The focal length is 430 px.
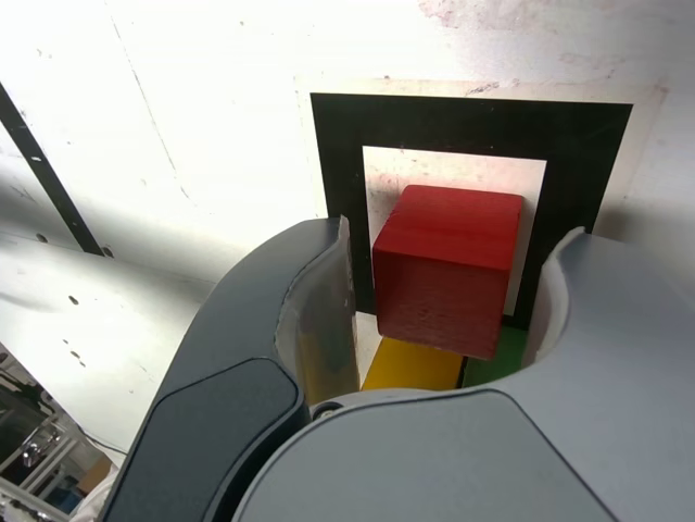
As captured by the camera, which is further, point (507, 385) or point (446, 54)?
point (446, 54)

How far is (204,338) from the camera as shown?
0.272ft

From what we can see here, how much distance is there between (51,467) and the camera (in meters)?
2.859

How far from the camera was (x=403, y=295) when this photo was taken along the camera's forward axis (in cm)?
13.6

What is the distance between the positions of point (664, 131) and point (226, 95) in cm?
14.3

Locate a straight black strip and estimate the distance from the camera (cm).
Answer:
(43, 175), 24.4 cm

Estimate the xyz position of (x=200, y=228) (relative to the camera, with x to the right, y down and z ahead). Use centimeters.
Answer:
(-7.4, -1.7, 21.9)

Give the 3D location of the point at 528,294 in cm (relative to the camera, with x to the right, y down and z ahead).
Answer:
(7.2, 1.3, 16.6)

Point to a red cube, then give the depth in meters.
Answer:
(445, 266), 0.124 meters

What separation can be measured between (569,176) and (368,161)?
67 mm

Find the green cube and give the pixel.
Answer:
(502, 350)

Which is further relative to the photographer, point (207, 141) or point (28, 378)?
point (28, 378)

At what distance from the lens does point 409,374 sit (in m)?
0.183

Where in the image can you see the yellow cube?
[413,371]

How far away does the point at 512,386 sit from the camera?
63 mm

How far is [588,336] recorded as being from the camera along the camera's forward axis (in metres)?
0.071

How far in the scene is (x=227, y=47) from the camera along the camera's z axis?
14.9 centimetres

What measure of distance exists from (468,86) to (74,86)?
6.83 inches

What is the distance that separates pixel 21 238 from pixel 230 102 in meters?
0.245

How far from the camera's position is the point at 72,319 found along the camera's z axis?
14.50 inches

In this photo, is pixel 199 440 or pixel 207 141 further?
pixel 207 141
